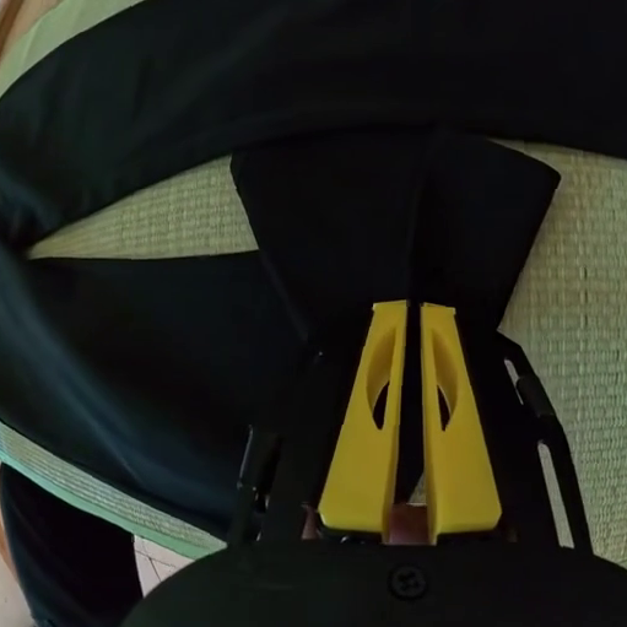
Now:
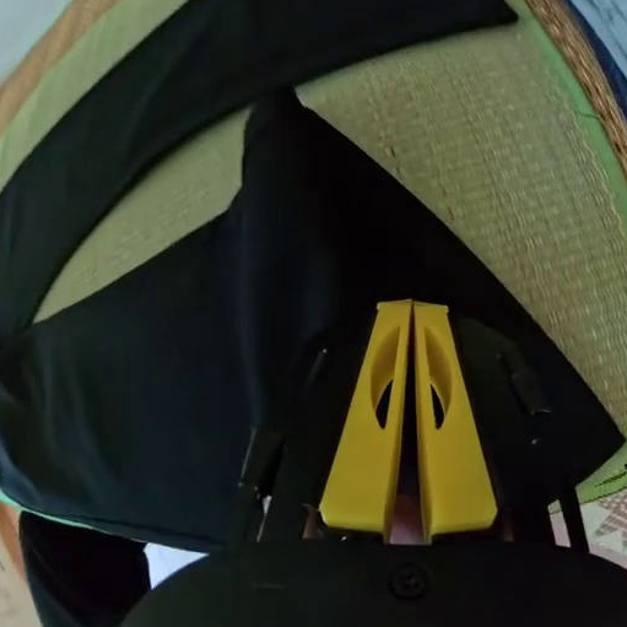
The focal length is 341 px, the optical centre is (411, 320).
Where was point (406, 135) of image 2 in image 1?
[604, 262]
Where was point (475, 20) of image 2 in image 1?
out of view
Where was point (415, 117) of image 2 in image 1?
[615, 244]
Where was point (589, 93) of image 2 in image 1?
out of view
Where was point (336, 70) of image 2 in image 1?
[548, 144]
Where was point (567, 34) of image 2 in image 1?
out of view
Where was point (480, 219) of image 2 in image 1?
out of view
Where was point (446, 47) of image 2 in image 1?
out of view
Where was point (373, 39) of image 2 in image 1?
[590, 123]
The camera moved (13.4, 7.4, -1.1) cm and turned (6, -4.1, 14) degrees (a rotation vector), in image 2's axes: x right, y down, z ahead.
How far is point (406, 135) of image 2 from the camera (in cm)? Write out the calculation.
Match in image 1: (604, 262)
Lens distortion: too large to triangulate
Depth ≈ 20.8 cm
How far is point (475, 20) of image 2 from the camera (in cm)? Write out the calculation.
Match in image 1: out of view, so can't triangulate
Depth ≈ 19.9 cm
